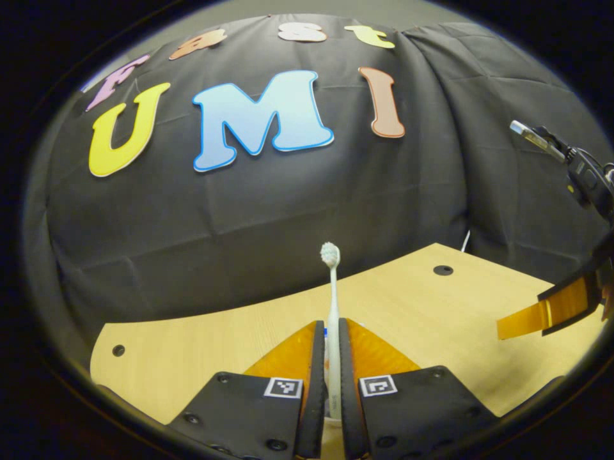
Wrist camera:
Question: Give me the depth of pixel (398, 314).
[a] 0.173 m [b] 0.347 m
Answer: b

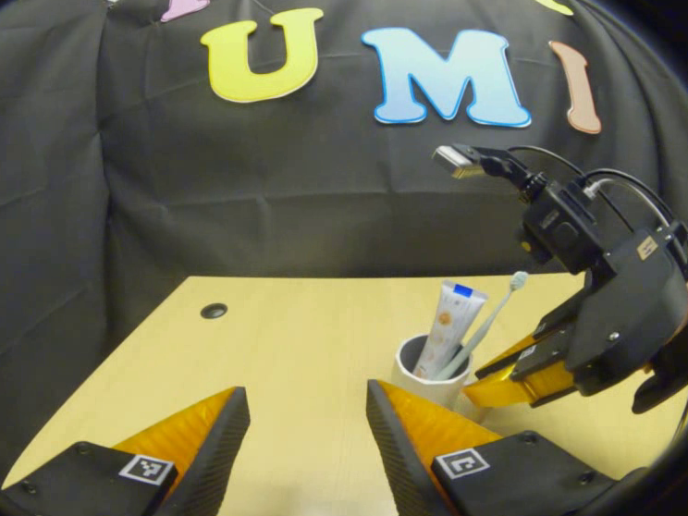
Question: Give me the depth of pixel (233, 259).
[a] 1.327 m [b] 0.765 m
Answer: b

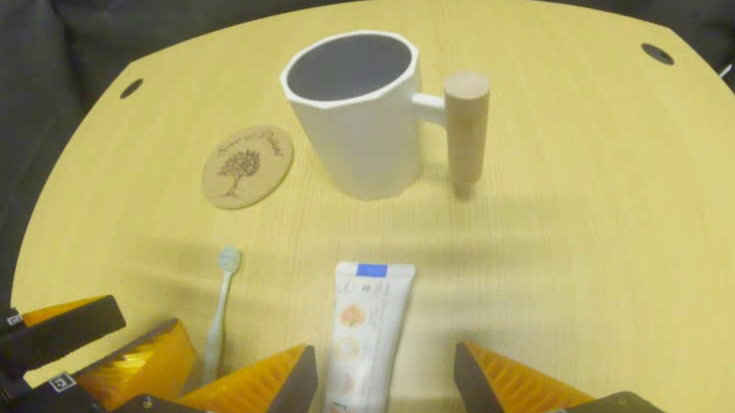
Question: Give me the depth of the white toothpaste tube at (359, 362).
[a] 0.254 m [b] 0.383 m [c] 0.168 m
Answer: c

